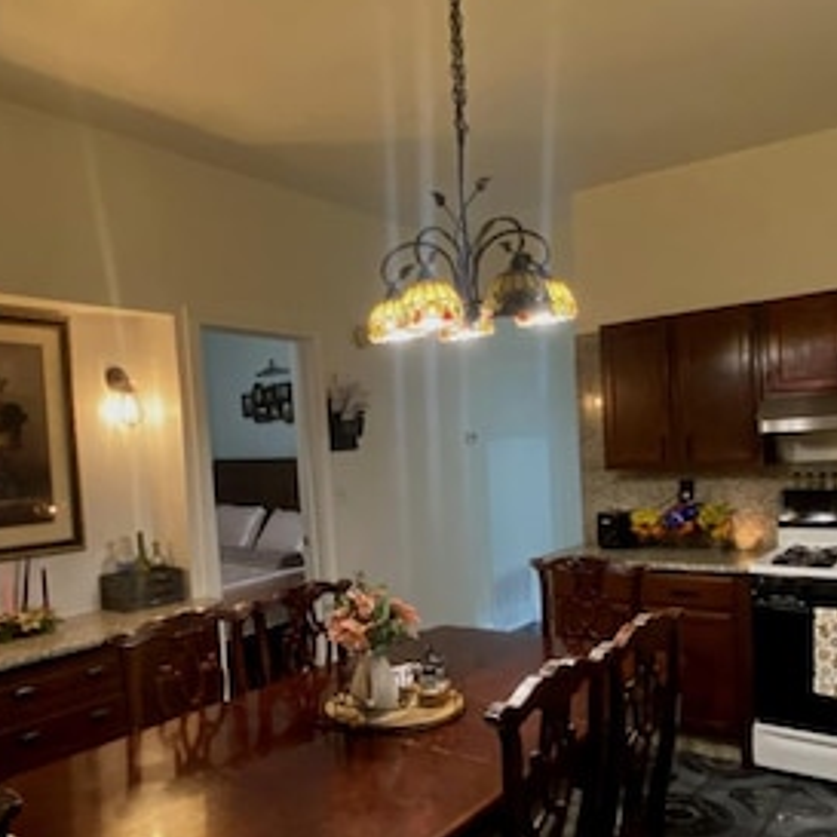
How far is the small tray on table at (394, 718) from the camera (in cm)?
219.8
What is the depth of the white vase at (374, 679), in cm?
222.7
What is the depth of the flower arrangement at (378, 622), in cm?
223.8
